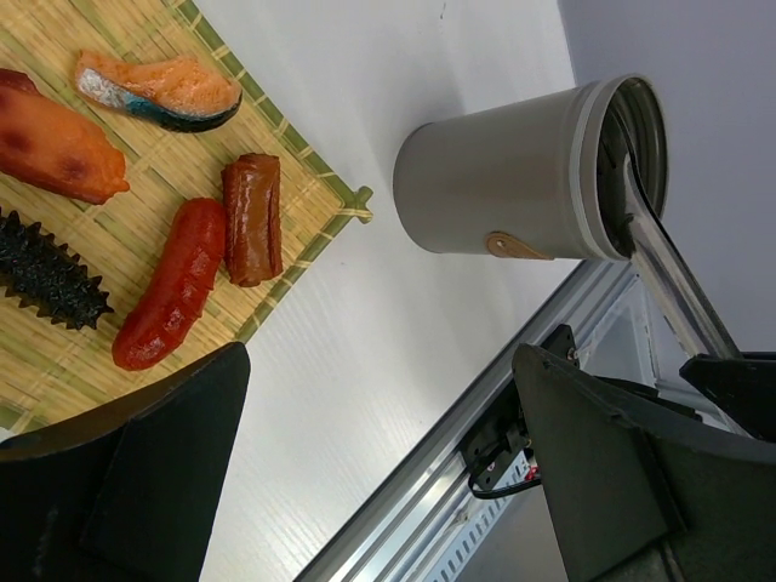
Prompt: Quick check: fingertips to the food at 55,150, along the approach axis, how far?
Response: 92 mm

Prompt: Is the brown strap at 502,245 to your left, gripper-wise?
Response: nope

Prompt: I want to know the distance between the gripper fingertips and the red sausage at 171,306.
Response: 134 mm

Prompt: Before grasping the food at 55,150, does the gripper need to go left?
Response: yep

Prompt: how far ahead along the gripper direction is the brown strap at 502,245
Response: 145 mm

